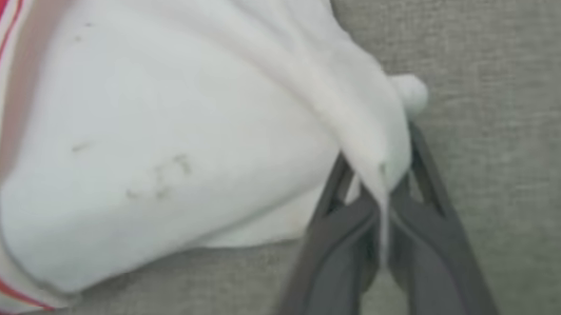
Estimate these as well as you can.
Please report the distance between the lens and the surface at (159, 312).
15.0 cm.
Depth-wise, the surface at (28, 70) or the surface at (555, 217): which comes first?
The surface at (555, 217).
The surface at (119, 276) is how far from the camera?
15.5 cm.
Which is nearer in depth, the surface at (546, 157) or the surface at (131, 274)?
The surface at (546, 157).
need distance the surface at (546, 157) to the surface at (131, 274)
11.7 cm.
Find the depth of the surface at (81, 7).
16.4 cm.
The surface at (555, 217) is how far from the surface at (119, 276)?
11.8 cm.
